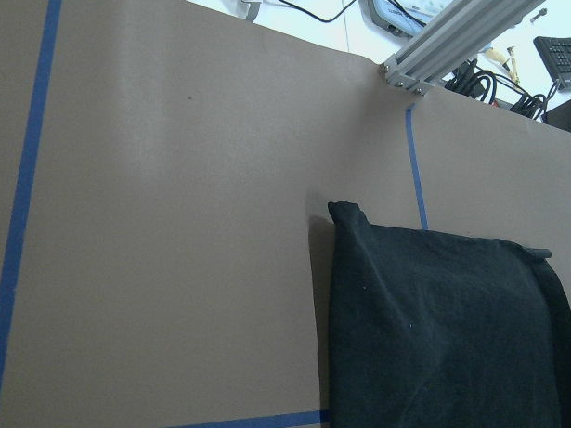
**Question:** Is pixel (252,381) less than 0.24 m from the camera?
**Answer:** No

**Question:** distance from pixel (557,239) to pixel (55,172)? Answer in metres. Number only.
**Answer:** 0.644

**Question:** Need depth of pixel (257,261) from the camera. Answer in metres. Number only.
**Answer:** 0.385

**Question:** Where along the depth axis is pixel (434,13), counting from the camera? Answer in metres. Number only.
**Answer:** 0.811

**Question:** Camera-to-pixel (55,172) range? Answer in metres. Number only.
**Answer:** 0.329

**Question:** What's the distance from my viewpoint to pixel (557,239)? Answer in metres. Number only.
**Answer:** 0.622

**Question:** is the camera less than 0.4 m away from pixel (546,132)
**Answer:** No

